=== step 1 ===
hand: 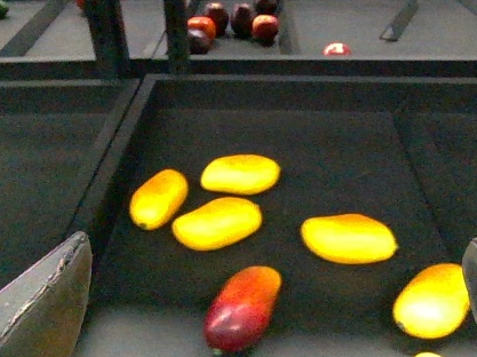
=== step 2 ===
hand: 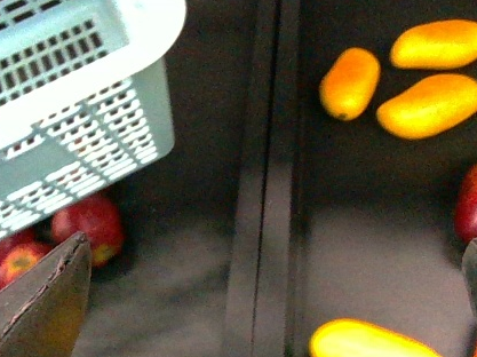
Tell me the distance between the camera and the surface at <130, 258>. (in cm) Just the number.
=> 51.4
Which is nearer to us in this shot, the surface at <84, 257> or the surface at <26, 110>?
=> surface at <84, 257>
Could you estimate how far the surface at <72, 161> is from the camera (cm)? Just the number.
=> 30.5
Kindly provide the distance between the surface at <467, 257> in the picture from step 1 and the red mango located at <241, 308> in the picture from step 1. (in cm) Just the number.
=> 43.6
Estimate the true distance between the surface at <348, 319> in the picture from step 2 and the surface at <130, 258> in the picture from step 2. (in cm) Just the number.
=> 24.6
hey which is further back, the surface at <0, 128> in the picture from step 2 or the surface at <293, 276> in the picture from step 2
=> surface at <293, 276> in the picture from step 2
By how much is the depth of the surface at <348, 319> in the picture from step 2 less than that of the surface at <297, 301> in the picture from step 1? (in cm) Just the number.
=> 17.0
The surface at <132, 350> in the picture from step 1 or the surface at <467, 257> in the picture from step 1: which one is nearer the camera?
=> surface at <467, 257> in the picture from step 1
